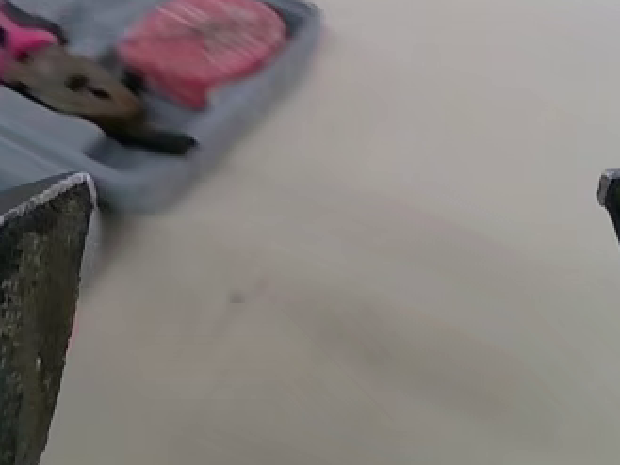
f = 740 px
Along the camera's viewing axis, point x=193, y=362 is 8.4 inches out.
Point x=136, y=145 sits 9.8 inches from the camera.
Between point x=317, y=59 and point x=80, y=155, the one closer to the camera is point x=80, y=155.
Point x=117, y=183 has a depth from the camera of 9.2 inches.
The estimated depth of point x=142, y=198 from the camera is 9.3 inches.
